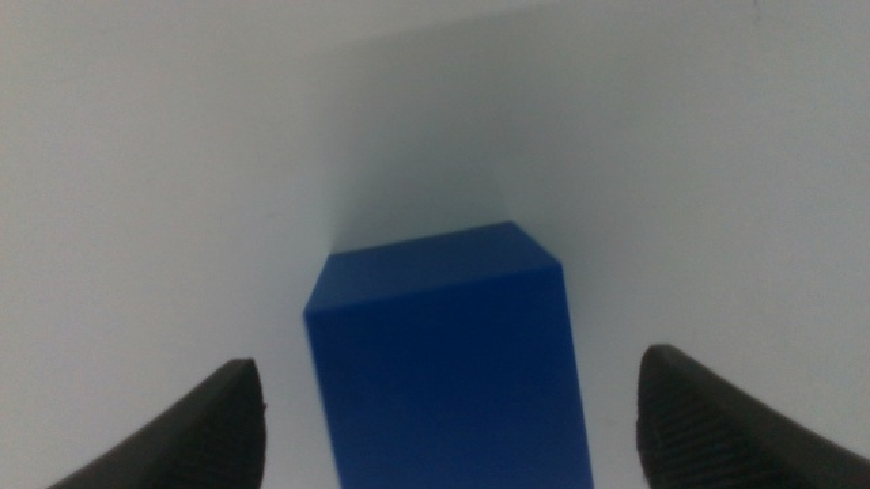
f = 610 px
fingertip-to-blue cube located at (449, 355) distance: 0.02 m
